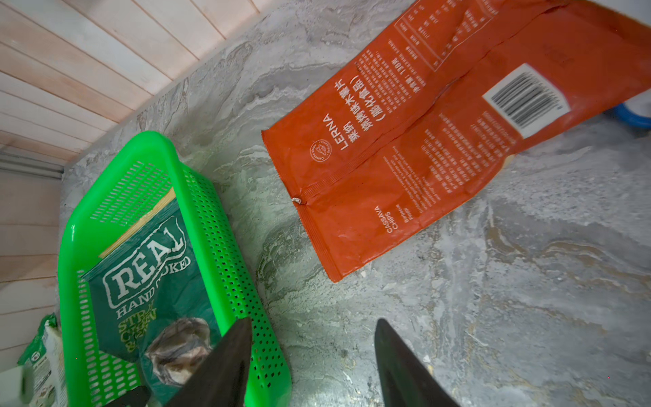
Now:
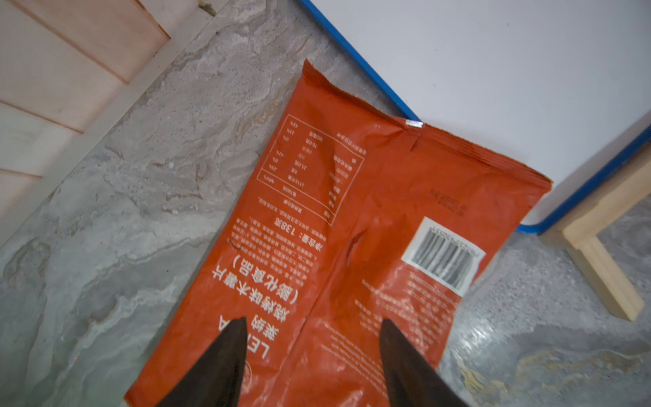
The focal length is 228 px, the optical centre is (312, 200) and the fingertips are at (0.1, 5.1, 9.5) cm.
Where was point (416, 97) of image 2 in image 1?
out of view
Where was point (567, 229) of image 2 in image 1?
out of view
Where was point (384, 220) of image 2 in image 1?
[483, 66]
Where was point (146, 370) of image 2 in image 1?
[275, 126]
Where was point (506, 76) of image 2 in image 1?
out of view
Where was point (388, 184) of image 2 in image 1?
[503, 38]
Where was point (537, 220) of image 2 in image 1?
out of view
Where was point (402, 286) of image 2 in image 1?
[471, 122]
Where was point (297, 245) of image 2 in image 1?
[401, 82]
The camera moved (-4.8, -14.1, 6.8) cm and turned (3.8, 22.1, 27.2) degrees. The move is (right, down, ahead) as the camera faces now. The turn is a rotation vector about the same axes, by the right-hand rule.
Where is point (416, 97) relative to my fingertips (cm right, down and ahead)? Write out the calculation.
Same point in image 1: out of view, so can't triangulate
Estimated depth: about 17.8 cm
Right of the camera: about 8.1 cm
Down from the camera: about -7.5 cm
Offset = (right, down, depth) - fingertips = (8.1, -7.5, 17.8) - (0.1, 5.1, 9.5) = (8.0, -12.6, 8.3) cm
Between the fingers? no
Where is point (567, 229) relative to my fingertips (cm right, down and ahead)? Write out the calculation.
Same point in image 1: out of view, so can't triangulate
Estimated depth: about 14.6 cm
Right of the camera = (x - centre x) * depth / focal length = (567 - 312) * 14.6 / 228 = 16.3 cm
Down from the camera = (y - centre y) * depth / focal length = (229 - 200) * 14.6 / 228 = 1.9 cm
Offset = (right, down, depth) - fingertips = (16.3, 1.9, 14.6) - (0.1, 5.1, 9.5) = (16.2, -3.2, 5.1) cm
Between the fingers? no
